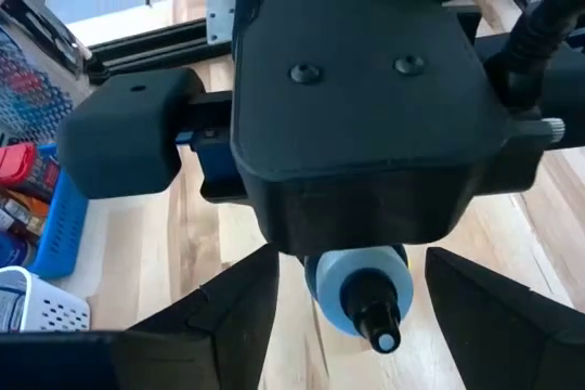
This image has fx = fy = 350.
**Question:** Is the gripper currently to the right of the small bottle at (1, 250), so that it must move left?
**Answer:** Yes.

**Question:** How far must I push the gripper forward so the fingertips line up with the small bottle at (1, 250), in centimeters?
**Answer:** Approx. 20.6 centimetres.

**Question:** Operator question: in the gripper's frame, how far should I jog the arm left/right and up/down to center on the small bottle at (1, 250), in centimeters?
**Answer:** Left: 32.6 centimetres; down: 11.0 centimetres.

